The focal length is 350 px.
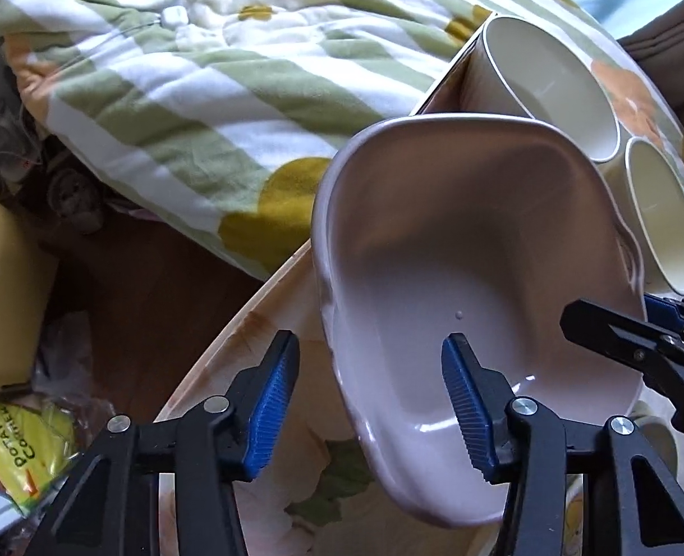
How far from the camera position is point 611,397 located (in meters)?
0.117

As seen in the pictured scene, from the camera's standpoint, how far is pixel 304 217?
1.198ft

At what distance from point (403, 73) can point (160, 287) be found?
0.734m

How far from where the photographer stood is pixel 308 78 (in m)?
0.352

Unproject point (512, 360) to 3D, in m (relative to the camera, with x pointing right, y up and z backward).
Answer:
(0.088, -0.045, -0.163)

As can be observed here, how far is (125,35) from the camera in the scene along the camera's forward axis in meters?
0.333

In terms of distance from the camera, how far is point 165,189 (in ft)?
1.223

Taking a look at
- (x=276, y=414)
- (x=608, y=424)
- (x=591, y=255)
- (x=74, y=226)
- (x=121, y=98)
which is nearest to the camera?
(x=608, y=424)

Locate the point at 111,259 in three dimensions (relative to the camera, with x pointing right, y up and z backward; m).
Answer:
(-0.623, 0.039, -0.783)

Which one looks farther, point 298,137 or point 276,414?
point 298,137

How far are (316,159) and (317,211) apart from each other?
29.8cm

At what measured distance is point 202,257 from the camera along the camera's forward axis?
0.828 meters

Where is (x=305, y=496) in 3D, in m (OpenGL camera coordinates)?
(-0.018, -0.097, -0.131)

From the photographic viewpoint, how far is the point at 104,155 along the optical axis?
14.27 inches

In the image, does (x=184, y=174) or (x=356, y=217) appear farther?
(x=184, y=174)

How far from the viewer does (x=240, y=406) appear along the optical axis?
0.081 m

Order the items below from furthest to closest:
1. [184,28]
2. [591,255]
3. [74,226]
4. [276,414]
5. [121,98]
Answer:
1. [74,226]
2. [184,28]
3. [121,98]
4. [591,255]
5. [276,414]

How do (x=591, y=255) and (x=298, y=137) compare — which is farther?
(x=298, y=137)

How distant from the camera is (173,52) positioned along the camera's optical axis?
34.2cm

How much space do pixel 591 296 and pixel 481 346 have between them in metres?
0.063

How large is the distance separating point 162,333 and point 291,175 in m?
0.623

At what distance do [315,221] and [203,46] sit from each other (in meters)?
0.435

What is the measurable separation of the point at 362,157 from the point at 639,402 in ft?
0.876
